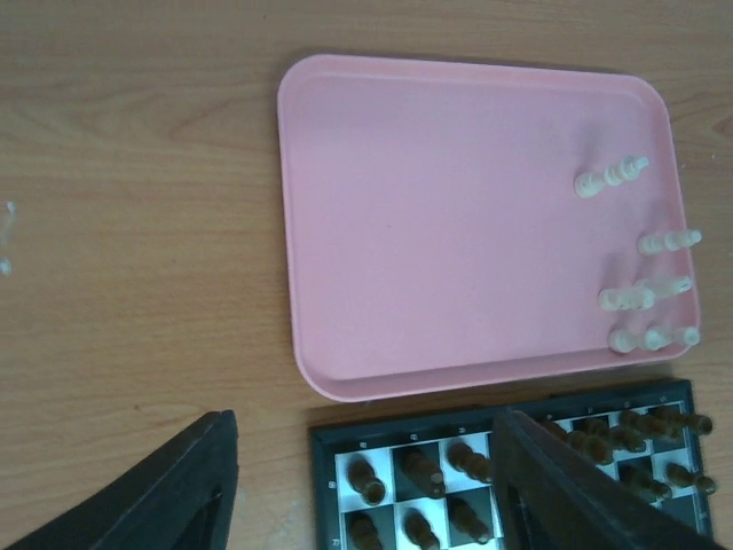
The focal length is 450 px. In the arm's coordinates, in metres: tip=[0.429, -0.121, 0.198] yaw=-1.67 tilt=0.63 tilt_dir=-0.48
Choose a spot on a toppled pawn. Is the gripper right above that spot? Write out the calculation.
Toppled pawn: pixel (474, 464)
Where the gripper would land: (285, 377)
Offset right in the image: about 0.100 m
Offset up in the image: about -0.046 m
Image right, in the arm's axes = (cos(yaw), sin(yaw)) = (cos(-1.67), sin(-1.67)) = (-0.099, -0.995)
Image up, in the arm's axes = (-sin(yaw), cos(yaw)) = (0.995, -0.099)
Move = offset right * image right + offset up * image up = 0.100 * (-0.099, -0.995) + (-0.046) * (0.995, -0.099) = (-0.056, -0.095) m
Goal = tip + move = (0.429, -0.121) + (-0.056, -0.095) = (0.373, -0.216) m
Distance to move = sqrt((-0.056)^2 + (-0.095)^2) = 0.110 m
Lined up (within 0.02 m)? 0.110 >= 0.02, so no
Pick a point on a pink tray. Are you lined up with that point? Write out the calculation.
Pink tray: pixel (451, 262)
Where the gripper would land: (285, 377)
Offset right in the image: about 0.109 m
Offset up in the image: about 0.075 m
Image right, in the arm's axes = (cos(yaw), sin(yaw)) = (cos(-1.67), sin(-1.67)) = (-0.099, -0.995)
Image up, in the arm's axes = (-sin(yaw), cos(yaw)) = (0.995, -0.099)
Move = offset right * image right + offset up * image up = 0.109 * (-0.099, -0.995) + 0.075 * (0.995, -0.099) = (0.064, -0.116) m
Goal = tip + move = (0.429, -0.121) + (0.064, -0.116) = (0.493, -0.237) m
Distance to move = sqrt(0.064^2 + (-0.116)^2) = 0.132 m
Lined up (within 0.02 m)? 0.132 >= 0.02, so no
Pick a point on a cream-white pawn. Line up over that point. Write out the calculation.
Cream-white pawn: pixel (589, 183)
Where the gripper would land: (285, 377)
Offset right in the image: about 0.214 m
Offset up in the image: about 0.136 m
Image right, in the arm's axes = (cos(yaw), sin(yaw)) = (cos(-1.67), sin(-1.67)) = (-0.099, -0.995)
Image up, in the arm's axes = (-sin(yaw), cos(yaw)) = (0.995, -0.099)
Move = offset right * image right + offset up * image up = 0.214 * (-0.099, -0.995) + 0.136 * (0.995, -0.099) = (0.114, -0.226) m
Goal = tip + move = (0.429, -0.121) + (0.114, -0.226) = (0.543, -0.347) m
Distance to move = sqrt(0.114^2 + (-0.226)^2) = 0.253 m
Already lined up (within 0.02 m)? 0.253 >= 0.02, so no
